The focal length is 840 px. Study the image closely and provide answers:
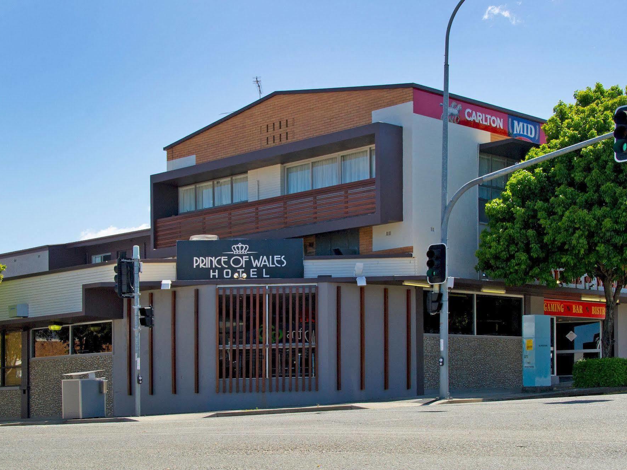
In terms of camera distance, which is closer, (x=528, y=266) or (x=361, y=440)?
(x=361, y=440)

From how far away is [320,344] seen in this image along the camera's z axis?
23515 millimetres

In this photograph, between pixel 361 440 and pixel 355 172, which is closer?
pixel 361 440

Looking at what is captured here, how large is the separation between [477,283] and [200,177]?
11.5 metres

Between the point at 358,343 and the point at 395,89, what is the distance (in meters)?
8.14

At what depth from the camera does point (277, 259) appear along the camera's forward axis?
2437cm

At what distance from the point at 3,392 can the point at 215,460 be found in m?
22.8

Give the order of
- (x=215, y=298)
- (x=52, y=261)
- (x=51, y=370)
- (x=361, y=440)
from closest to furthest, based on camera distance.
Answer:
(x=361, y=440), (x=215, y=298), (x=51, y=370), (x=52, y=261)

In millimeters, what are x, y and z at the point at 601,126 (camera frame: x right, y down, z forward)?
(8381, -3160, 24437)

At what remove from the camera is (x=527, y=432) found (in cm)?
1126

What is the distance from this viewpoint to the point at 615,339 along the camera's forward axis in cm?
3360

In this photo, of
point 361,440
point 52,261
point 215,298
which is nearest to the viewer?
point 361,440

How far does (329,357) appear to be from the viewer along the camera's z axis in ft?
77.0

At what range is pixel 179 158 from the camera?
3320 cm

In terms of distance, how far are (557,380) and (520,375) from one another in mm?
1456

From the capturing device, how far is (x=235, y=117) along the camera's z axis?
31.2m

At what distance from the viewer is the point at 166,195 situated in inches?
1301

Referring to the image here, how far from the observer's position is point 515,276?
82.9 feet

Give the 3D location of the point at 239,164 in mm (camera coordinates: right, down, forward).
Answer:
(-2604, -2486, 29630)

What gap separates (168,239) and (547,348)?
14.7m

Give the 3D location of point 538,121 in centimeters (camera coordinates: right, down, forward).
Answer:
(802, -404, 2988)

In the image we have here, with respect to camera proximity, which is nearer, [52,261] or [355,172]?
[355,172]

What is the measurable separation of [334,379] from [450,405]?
16.6ft
